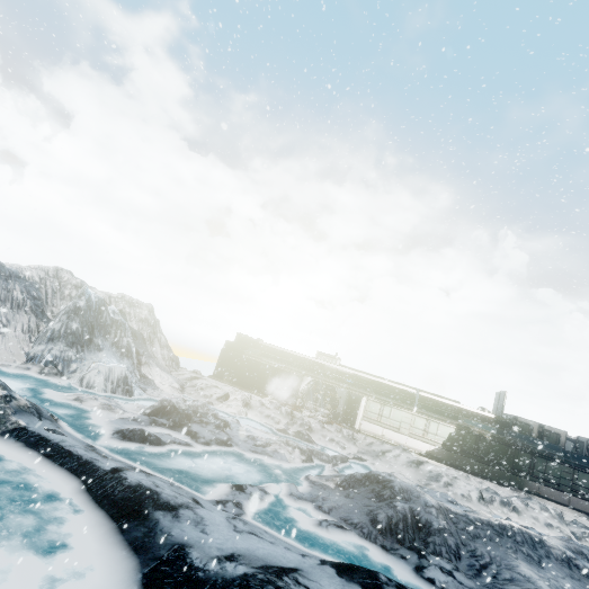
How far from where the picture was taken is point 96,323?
25097mm

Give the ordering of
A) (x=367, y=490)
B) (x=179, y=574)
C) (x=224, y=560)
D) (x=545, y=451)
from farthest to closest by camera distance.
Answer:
(x=545, y=451)
(x=367, y=490)
(x=224, y=560)
(x=179, y=574)

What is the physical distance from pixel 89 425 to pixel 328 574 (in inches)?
428

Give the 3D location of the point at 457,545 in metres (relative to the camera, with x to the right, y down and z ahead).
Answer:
(5.46, 8.44, 12.28)

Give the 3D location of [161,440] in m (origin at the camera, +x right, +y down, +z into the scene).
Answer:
(-5.36, 5.93, 14.51)

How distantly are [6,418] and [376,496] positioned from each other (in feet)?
43.8

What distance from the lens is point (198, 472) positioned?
13760 mm

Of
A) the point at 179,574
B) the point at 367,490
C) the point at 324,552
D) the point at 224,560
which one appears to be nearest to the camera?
the point at 179,574

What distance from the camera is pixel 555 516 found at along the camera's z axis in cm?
2228

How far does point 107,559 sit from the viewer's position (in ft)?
23.8

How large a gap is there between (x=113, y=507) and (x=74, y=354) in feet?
51.5

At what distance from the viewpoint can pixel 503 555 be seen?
481 inches

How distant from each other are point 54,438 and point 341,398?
74.1 ft

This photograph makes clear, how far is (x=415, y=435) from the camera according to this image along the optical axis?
2846 cm

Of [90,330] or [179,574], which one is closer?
[179,574]

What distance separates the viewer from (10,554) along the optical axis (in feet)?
22.1

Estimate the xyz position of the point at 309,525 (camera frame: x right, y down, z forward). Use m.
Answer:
(0.47, 7.52, 11.82)

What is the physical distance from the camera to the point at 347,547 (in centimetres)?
1135

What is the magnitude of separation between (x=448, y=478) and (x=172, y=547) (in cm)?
2055

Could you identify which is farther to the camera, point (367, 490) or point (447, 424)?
point (447, 424)

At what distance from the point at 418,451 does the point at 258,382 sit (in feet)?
47.0

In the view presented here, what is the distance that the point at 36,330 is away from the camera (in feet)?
73.9

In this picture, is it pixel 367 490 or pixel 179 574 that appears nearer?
pixel 179 574
